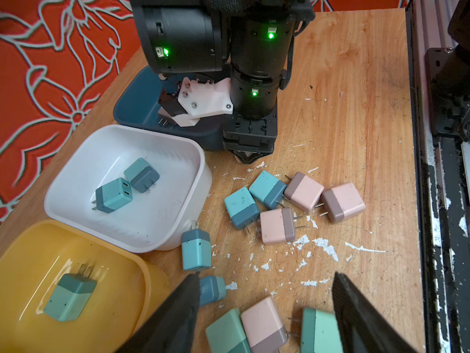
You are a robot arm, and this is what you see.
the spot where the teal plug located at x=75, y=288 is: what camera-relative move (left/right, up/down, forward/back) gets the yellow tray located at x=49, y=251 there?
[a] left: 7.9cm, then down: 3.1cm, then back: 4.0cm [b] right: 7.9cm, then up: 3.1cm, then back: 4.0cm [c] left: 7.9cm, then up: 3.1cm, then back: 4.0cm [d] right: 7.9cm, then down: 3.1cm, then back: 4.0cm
[d]
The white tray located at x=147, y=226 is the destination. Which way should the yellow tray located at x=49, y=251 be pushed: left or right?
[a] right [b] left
[a]
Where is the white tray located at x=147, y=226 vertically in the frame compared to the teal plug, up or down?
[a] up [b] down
[a]
